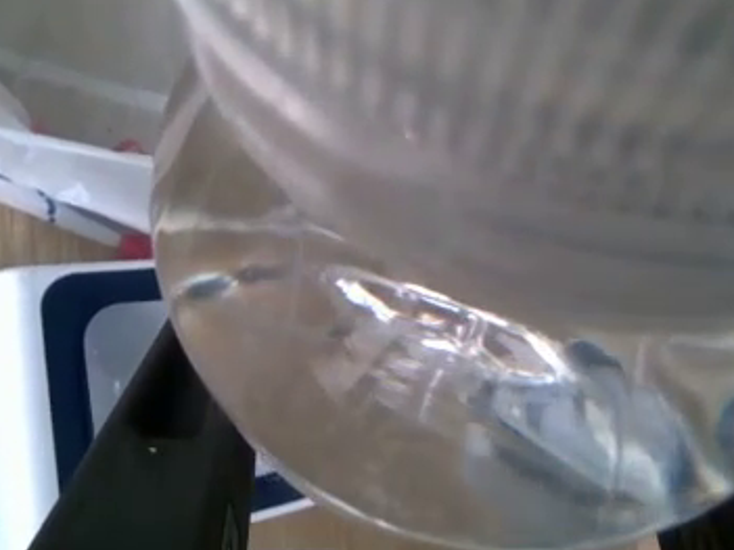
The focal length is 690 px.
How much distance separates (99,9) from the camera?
0.29 m

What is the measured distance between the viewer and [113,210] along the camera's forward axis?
241 millimetres

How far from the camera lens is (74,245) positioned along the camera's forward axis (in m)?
0.28

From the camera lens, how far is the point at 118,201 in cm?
23.8

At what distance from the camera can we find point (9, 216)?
0.27 metres

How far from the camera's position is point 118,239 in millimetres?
276
